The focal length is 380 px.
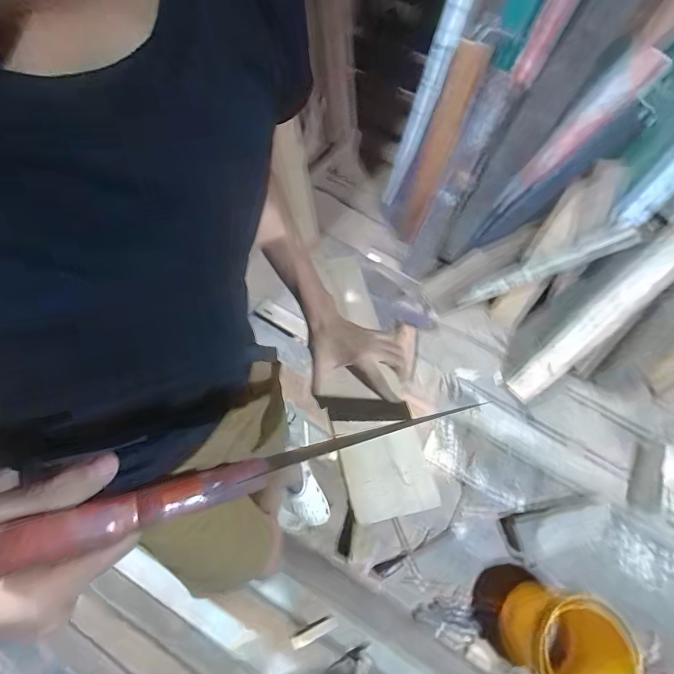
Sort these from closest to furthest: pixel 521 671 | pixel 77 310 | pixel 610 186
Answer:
1. pixel 77 310
2. pixel 521 671
3. pixel 610 186

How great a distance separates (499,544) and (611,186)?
1309mm

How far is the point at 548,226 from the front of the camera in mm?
1440

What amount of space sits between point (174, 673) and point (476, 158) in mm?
1804

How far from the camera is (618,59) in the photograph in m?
1.147

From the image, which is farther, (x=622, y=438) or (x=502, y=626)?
(x=622, y=438)

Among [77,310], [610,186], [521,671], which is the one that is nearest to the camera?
[77,310]

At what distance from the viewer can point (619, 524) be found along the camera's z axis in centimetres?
130.1

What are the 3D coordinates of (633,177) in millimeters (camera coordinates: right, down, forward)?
(1049, -564, 1360)

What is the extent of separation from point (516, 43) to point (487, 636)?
1.841 m

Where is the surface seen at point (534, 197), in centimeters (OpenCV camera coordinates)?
(74.6, -52.6, 144.8)

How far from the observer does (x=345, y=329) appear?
0.509m

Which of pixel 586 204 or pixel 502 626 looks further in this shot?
pixel 586 204

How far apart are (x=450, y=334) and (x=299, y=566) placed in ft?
3.212

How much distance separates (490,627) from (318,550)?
57.4 cm

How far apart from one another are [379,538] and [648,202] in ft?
4.813

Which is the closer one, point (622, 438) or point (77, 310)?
point (77, 310)

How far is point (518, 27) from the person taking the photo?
120.2 centimetres

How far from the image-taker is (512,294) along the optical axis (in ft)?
5.052

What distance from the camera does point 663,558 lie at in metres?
1.259

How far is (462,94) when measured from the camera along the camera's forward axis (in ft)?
4.339

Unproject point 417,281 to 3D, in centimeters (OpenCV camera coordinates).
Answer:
(34.8, -24.2, 166.9)

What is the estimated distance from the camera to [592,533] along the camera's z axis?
4.257 feet
